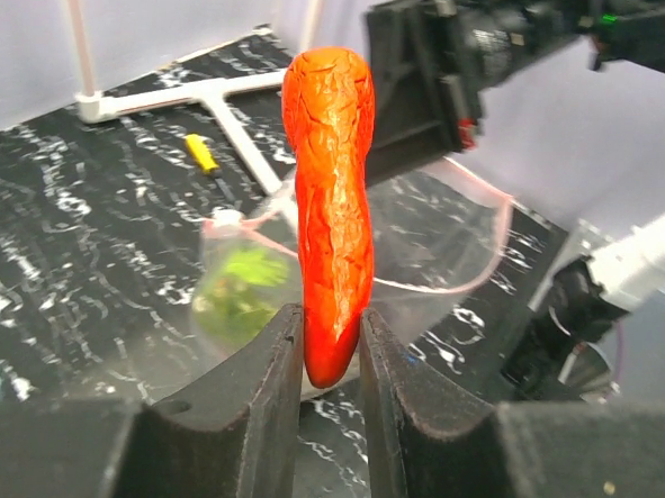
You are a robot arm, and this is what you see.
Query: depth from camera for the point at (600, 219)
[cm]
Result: 83.7
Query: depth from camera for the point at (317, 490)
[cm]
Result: 49.8
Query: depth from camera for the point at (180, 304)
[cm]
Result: 59.3
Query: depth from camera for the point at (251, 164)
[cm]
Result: 74.0
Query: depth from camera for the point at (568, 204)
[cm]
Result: 85.7
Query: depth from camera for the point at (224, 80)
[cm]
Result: 84.1
